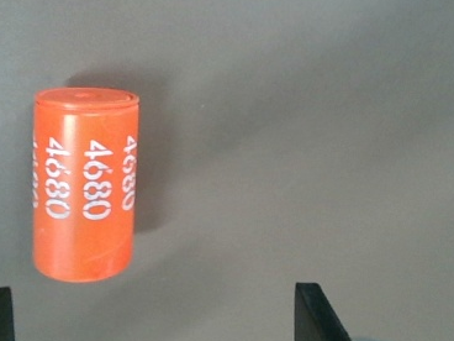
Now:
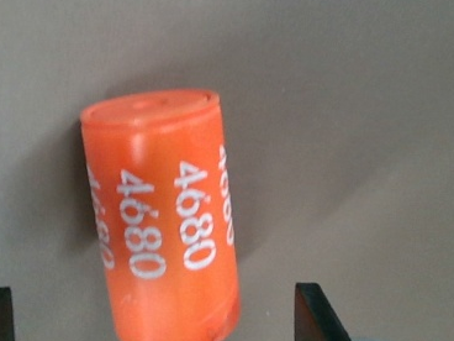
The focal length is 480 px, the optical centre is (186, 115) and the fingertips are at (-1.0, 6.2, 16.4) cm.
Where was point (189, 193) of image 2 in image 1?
[95, 163]
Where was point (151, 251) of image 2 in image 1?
[61, 199]
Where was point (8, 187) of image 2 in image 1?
out of view
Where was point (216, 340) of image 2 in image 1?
[100, 276]
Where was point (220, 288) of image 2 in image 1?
[110, 238]
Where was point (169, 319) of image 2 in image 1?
[67, 253]
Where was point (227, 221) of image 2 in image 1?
[126, 191]
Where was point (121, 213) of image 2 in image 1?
[46, 167]
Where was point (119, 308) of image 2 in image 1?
[36, 237]
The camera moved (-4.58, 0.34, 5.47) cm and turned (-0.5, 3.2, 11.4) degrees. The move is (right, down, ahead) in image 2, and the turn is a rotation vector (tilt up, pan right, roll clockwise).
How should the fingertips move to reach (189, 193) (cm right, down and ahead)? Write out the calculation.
Same point in image 1: (95, 163)
Lens distortion: small
With the camera's turn undone = (95, 163) rotated by (0.5, -3.2, -11.4) degrees = (78, 179)
Shift in x = 78 - 189 = -111 px
Pixels from centre = 78 - 186 = -108 px
Depth = (focal length * move right - pixels from centre * move ahead) / shift = (480 * (-4.58) - (-108) * 5.47) / (-111) = (-2198.4 - (-590.76)) / (-111) = -1607.64 / (-111) = 14.5 cm
Right of the camera = (x - centre x) * depth / focal length = (189 - 186) * 14.5 / 480 = 0.1 cm
Down from the camera = (y - centre y) * depth / focal length = (193 - 115) * 14.5 / 480 = 2.4 cm
From the fingertips = (right, down, depth) - fingertips = (0.1, 2.4, 14.5) - (-1.0, 6.2, 16.4) = (1.1, -3.8, -1.9) cm
Is that point where the fingertips would close? no
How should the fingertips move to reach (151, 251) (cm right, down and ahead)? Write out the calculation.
Same point in image 1: (61, 199)
Lens distortion: small
With the camera's turn undone = (61, 199) rotated by (0.5, -3.2, -11.4) degrees = (51, 222)
Shift in x = 51 - 151 = -100 px
Pixels from centre = 51 - 186 = -135 px
Depth = (focal length * move right - pixels from centre * move ahead) / shift = (480 * (-4.58) - (-135) * 5.47) / (-100) = (-2198.4 - (-738.45)) / (-100) = -1459.95 / (-100) = 14.6 cm
Right of the camera = (x - centre x) * depth / focal length = (151 - 186) * 14.6 / 480 = -1.1 cm
Down from the camera = (y - centre y) * depth / focal length = (251 - 115) * 14.6 / 480 = 4.1 cm
From the fingertips = (right, down, depth) - fingertips = (-1.1, 4.1, 14.6) - (-1.0, 6.2, 16.4) = (-0.1, -2.1, -1.8) cm
Is that point where the fingertips would close? no
